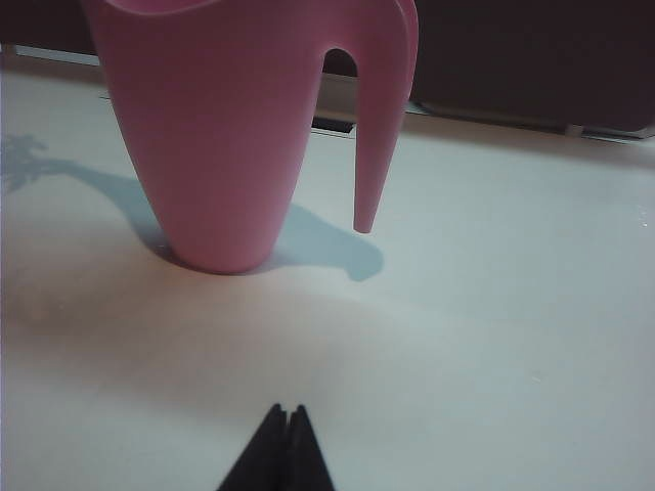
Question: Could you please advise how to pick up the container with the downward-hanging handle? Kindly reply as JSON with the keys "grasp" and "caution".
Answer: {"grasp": "close the jaws around the hanging handle", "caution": "lift slowly and keep it upright in case there is liquid inside"}

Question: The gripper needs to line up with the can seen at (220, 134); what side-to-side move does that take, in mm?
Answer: 60 millimetres to the left, more or less.

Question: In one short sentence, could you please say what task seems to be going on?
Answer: The gripper seems to be approaching a pink container with a handle, perhaps to pick it up.

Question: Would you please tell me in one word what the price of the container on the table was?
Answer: Unknown

